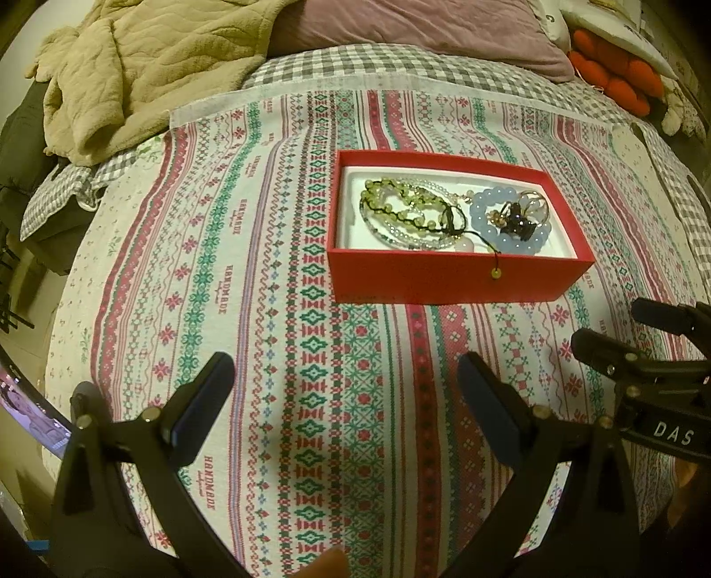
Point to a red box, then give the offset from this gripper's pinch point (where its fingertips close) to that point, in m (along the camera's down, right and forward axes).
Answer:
(444, 277), offset (-0.036, 0.058, 0.019)

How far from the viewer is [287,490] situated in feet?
0.391

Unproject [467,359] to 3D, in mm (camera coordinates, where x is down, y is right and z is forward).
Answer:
(32, 50, 99)

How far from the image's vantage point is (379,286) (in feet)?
0.530

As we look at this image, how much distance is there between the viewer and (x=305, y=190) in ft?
0.776

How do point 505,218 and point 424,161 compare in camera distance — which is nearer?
point 505,218

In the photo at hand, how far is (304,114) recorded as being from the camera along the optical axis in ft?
0.987

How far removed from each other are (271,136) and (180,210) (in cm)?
15.0

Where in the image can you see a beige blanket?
(147, 66)

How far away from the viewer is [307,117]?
0.304 meters

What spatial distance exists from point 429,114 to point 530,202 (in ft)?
0.707

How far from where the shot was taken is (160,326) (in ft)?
0.594

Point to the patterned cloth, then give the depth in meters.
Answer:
(266, 289), 0.188 meters

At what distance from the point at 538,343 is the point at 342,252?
0.511ft

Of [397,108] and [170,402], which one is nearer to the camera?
[170,402]

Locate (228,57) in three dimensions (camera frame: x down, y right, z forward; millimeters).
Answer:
(-444, -232, 372)

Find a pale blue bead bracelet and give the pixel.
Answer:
(536, 240)

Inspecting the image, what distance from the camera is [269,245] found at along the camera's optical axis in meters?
0.206

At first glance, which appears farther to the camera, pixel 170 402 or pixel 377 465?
pixel 377 465

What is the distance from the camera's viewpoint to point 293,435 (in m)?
0.140

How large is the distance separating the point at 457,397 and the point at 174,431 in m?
0.153
